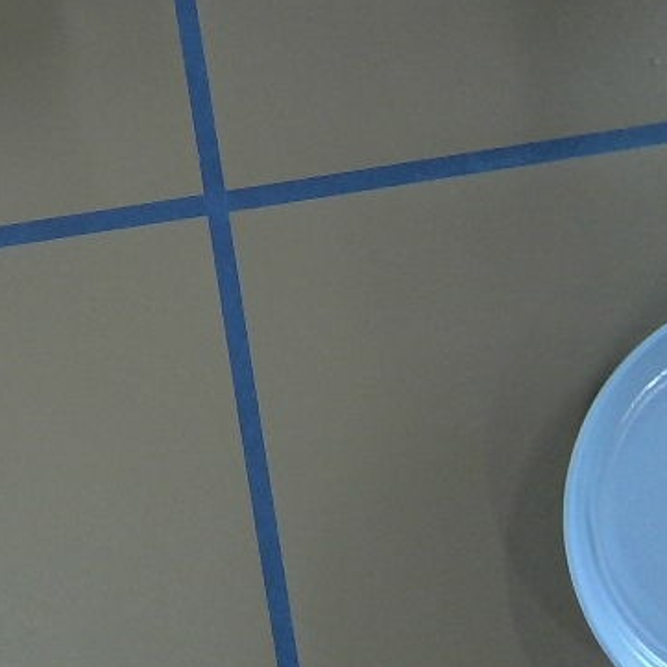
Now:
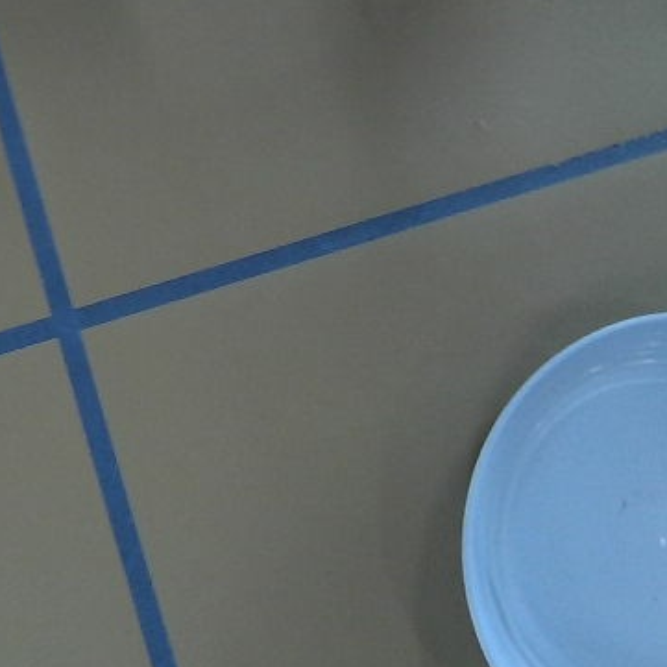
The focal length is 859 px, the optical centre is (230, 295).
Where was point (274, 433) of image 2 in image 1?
[398, 338]
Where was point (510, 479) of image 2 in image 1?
[624, 420]
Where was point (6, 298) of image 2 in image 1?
[164, 171]
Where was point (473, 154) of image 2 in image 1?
[650, 92]
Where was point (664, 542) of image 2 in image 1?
out of view
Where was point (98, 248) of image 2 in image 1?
[257, 136]
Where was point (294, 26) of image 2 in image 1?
out of view
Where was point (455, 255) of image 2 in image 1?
[611, 193]
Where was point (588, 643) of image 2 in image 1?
out of view
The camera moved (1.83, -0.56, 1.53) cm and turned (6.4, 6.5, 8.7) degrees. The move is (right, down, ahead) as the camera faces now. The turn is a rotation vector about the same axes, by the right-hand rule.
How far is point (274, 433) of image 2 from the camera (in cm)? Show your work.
Match in image 1: (398, 338)
Lens distortion: small
Without the rotation = (398, 338) rotated by (-6.4, -6.5, -8.7) degrees = (312, 415)
Disparity in x = 312 - 274 = 38 px
Pixels from centre = 312 - 230 = 82 px
Depth = (focal length * move right - pixels from centre * move ahead) / disparity = (859 * 1.83 - 82 * 1.53) / 38 = (1571.97 - 125.46) / 38 = 1446.51 / 38 = 38.1 cm
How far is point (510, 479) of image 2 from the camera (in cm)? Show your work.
Match in image 1: (624, 420)
Lens distortion: small
Without the rotation = (624, 420) rotated by (-6.4, -6.5, -8.7) degrees = (539, 459)
Disparity in x = 539 - 510 = 29 px
Pixels from centre = 539 - 230 = 309 px
Depth = (focal length * move right - pixels from centre * move ahead) / disparity = (859 * 1.83 - 309 * 1.53) / 29 = (1571.97 - 472.77) / 29 = 1099.2 / 29 = 37.9 cm
